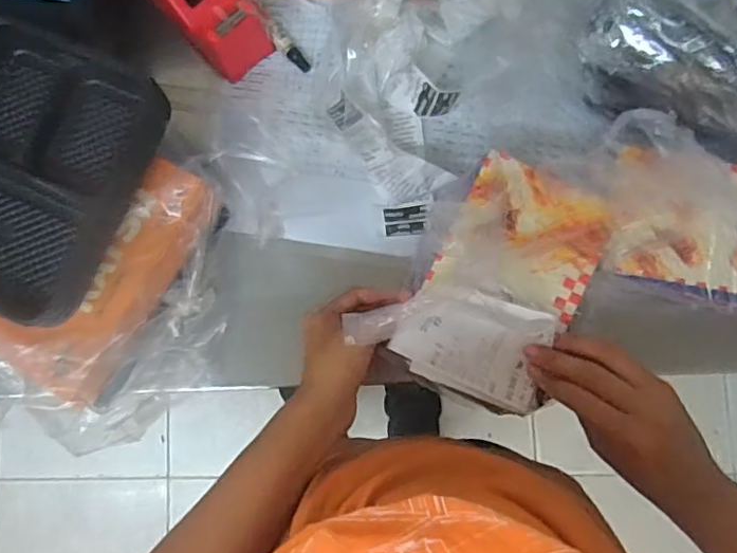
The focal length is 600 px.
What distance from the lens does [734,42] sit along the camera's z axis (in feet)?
1.590

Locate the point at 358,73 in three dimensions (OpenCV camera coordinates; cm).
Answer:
(-1.1, -19.2, 56.2)

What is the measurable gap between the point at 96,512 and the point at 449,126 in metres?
1.144

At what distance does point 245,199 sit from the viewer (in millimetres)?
557

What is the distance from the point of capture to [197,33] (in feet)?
1.788

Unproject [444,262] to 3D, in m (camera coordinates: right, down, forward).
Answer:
(0.055, -0.011, 0.463)

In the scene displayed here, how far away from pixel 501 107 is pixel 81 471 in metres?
1.191

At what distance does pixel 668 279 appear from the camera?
1.720 feet

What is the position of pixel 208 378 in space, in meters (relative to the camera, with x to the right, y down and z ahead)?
(-0.148, 0.092, 0.539)

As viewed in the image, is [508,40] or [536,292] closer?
[536,292]

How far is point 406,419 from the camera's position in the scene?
1.299 metres

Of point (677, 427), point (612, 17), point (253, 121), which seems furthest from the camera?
point (253, 121)

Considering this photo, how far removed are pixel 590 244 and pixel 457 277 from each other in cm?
10.4

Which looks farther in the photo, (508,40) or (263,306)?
(263,306)

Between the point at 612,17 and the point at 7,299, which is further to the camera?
the point at 612,17

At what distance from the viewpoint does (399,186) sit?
1.776ft

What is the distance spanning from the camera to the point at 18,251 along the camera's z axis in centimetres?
45.8

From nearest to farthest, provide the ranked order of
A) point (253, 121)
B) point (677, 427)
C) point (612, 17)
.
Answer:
point (677, 427), point (612, 17), point (253, 121)

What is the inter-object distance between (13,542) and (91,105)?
3.852 ft

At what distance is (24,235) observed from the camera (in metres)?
0.462

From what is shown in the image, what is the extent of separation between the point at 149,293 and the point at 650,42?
1.489 feet

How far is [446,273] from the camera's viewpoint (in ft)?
1.509

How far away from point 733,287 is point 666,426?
0.542ft
